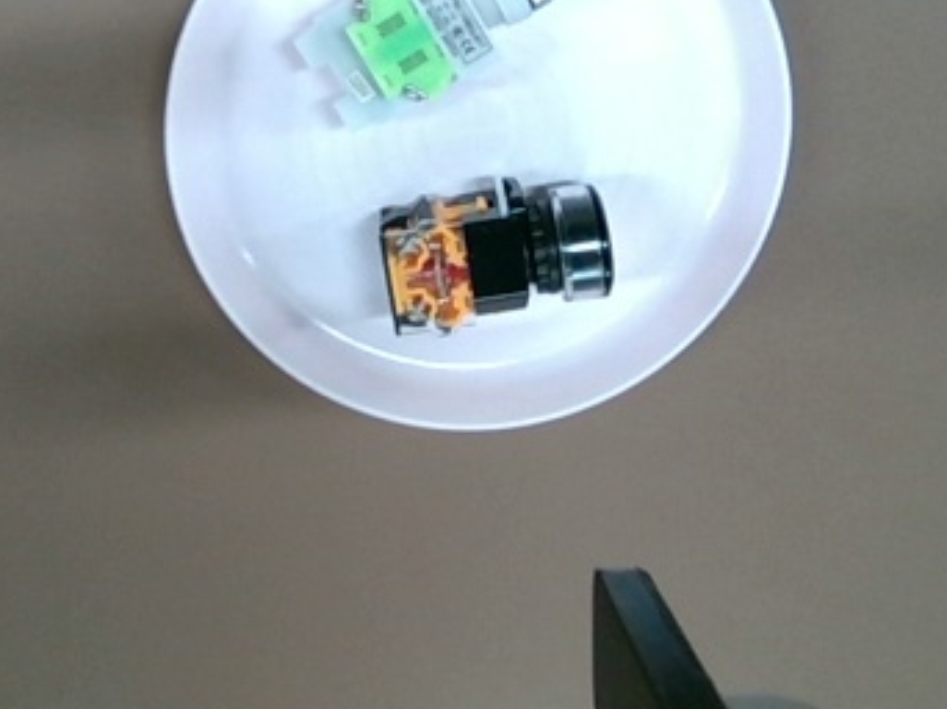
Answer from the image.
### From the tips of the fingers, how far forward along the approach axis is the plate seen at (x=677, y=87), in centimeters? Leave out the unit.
17.2

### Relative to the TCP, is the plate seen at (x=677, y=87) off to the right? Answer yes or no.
yes

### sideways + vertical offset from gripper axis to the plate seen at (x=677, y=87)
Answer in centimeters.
11.3 right / 7.5 up

